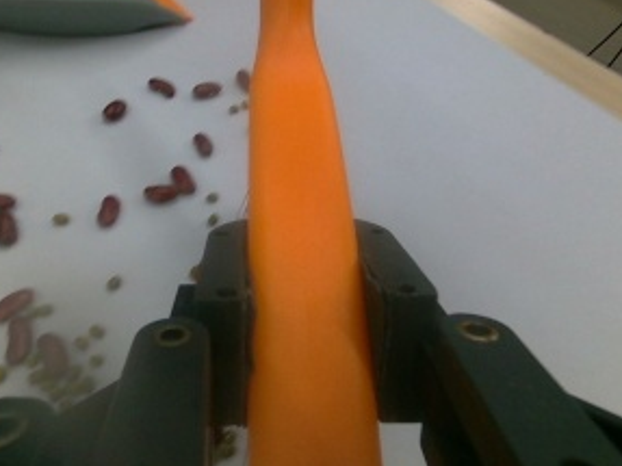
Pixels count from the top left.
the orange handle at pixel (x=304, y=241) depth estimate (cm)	8
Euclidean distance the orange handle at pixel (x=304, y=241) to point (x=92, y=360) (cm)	11
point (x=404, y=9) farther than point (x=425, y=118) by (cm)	8
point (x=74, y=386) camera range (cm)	15
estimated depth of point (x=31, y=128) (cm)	21
